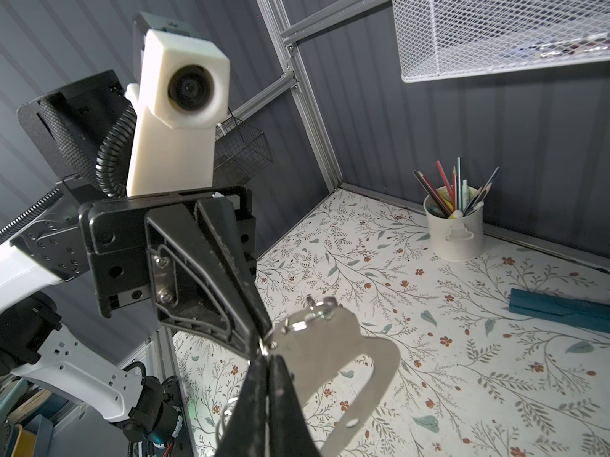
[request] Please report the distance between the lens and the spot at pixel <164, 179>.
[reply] 14 cm
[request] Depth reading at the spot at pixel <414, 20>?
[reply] 35 cm
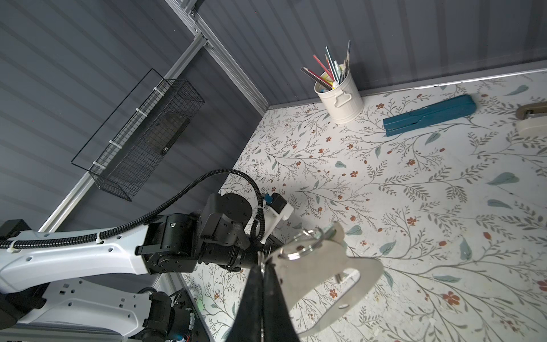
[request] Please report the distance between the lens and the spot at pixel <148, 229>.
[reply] 30 cm
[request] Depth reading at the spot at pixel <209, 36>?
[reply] 74 cm
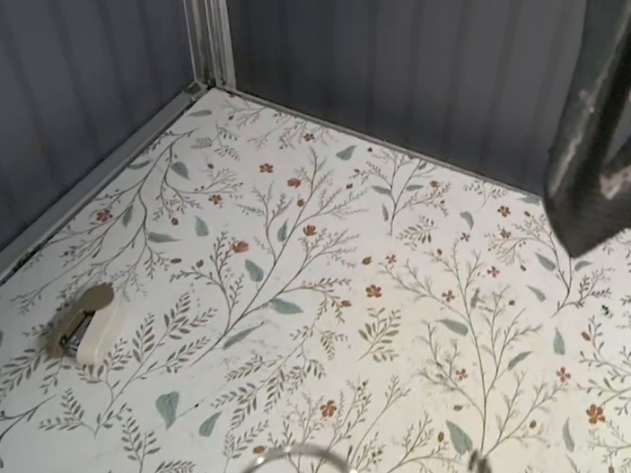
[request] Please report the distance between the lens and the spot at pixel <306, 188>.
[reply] 74 cm
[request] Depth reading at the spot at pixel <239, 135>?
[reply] 81 cm
